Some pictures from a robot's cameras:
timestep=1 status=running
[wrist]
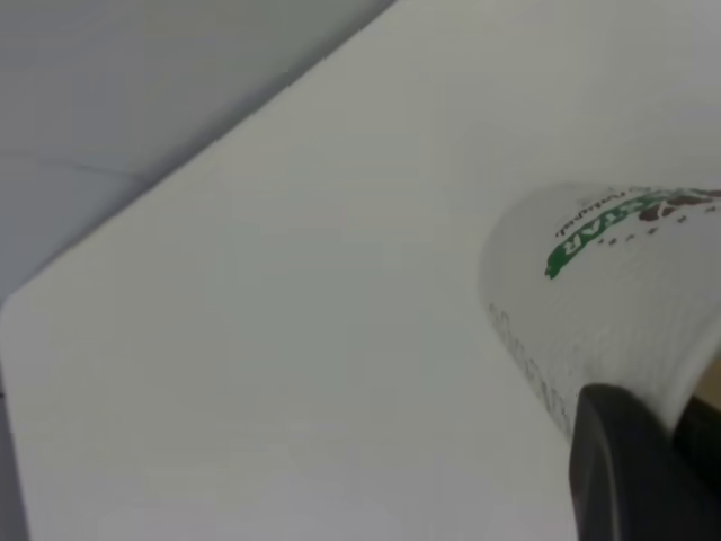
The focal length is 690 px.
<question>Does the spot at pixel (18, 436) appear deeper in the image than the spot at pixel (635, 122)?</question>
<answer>yes</answer>
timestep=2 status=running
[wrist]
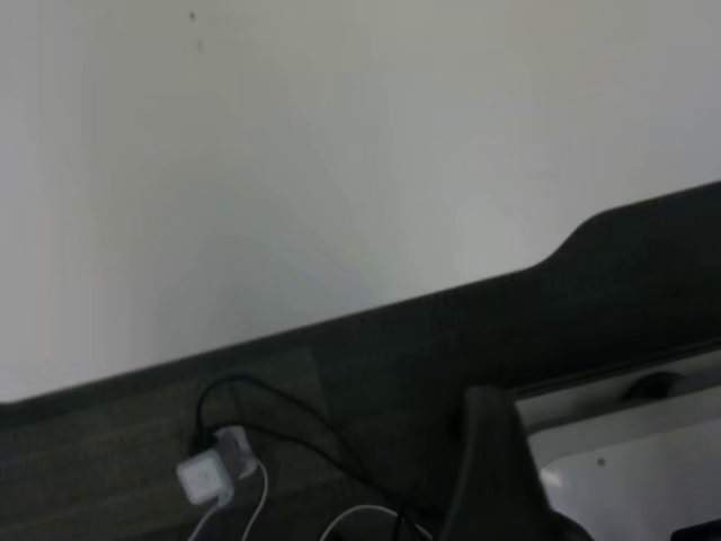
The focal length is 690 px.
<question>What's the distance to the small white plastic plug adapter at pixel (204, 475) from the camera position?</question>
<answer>1.372m</answer>
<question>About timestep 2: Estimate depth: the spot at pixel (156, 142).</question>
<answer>0.481m</answer>
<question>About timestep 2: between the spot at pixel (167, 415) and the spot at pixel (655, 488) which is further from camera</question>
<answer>the spot at pixel (167, 415)</answer>
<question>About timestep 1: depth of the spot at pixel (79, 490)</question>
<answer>0.477m</answer>
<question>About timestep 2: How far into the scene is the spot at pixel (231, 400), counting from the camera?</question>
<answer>1.483m</answer>
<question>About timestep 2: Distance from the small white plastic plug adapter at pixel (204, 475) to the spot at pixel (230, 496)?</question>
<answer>0.072m</answer>
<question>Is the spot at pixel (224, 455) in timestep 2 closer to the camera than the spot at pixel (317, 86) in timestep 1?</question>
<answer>no</answer>
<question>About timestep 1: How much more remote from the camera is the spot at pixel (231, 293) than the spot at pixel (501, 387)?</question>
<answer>0.094m</answer>
